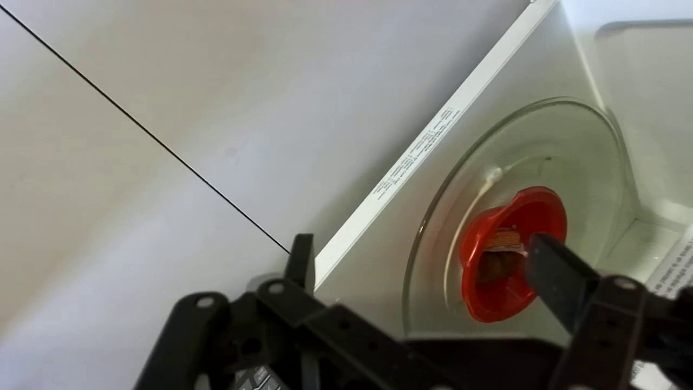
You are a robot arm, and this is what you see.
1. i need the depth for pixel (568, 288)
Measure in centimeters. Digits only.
13.1
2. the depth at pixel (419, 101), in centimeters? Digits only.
43.3
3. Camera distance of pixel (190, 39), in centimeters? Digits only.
31.3
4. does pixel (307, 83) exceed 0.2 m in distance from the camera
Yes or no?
yes
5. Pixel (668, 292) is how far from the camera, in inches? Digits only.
22.7
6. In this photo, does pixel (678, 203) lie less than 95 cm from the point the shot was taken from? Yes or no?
yes
